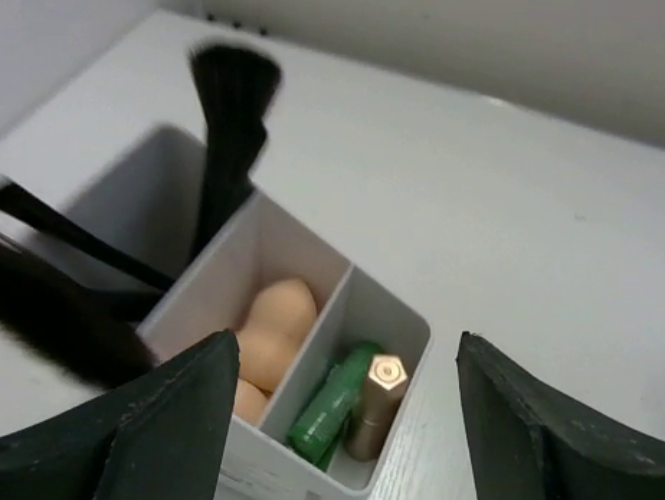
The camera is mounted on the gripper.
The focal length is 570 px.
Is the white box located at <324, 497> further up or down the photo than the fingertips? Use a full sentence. The white box located at <324, 497> is further down in the photo.
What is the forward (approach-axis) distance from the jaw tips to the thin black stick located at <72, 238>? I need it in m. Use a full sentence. Moving straight along its axis, the tool tip reaches the level of the thin black stick located at <72, 238> after 0.063 m.
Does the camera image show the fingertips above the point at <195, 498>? Yes.
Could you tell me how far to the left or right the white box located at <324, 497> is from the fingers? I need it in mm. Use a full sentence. Relative to the jaws, the side-to-side position of the white box located at <324, 497> is 13 mm left.
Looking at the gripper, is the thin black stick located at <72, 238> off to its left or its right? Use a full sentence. To reach the thin black stick located at <72, 238>, the hand has to go left.
